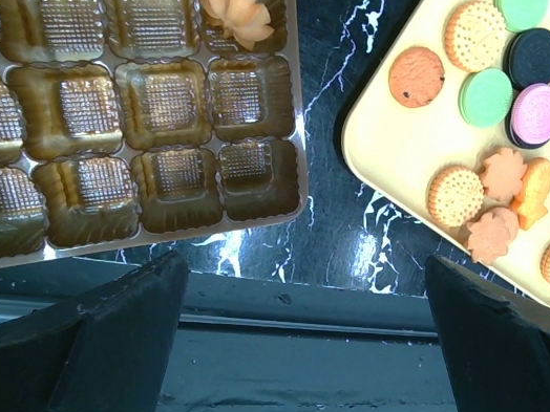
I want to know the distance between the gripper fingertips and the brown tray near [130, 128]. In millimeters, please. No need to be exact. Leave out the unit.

150

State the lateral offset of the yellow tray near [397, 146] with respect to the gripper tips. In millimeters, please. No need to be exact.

63 right

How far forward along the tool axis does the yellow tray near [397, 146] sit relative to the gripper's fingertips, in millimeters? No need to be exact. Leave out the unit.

150

